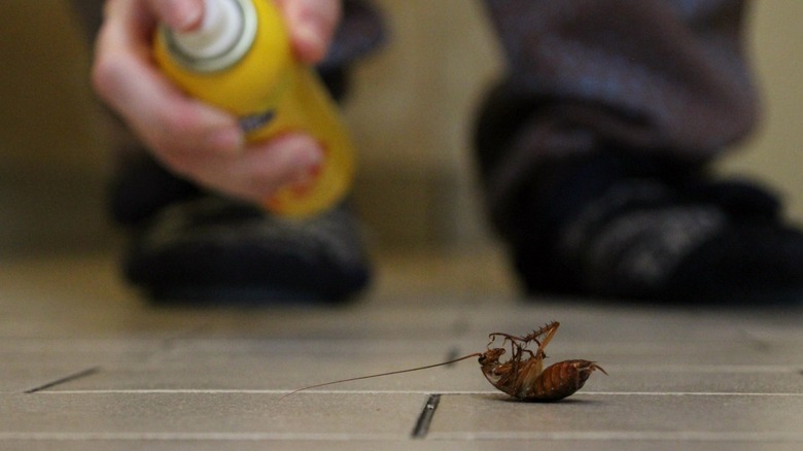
[INFO] camera-to-cockroach distance (cm): 40
[INFO] depth reading for the black shoe at (x=245, y=255) (cm): 69
[INFO] the spot at (x=665, y=38) distance from lens (cm): 73
[INFO] sensor-to-spot at (x=354, y=274) distance (cm): 71
[INFO] the spot at (x=574, y=37) depth from viewpoint (cm): 74
